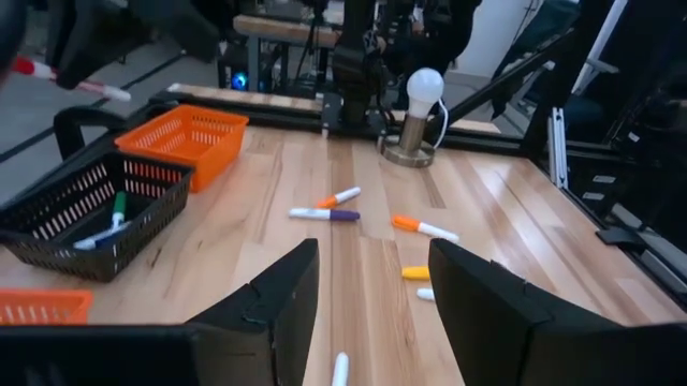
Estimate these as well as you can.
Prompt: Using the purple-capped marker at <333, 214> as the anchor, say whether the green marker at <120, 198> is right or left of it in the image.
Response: left

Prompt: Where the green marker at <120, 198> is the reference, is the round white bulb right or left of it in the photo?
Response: right

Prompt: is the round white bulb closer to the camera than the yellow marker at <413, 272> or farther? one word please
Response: farther

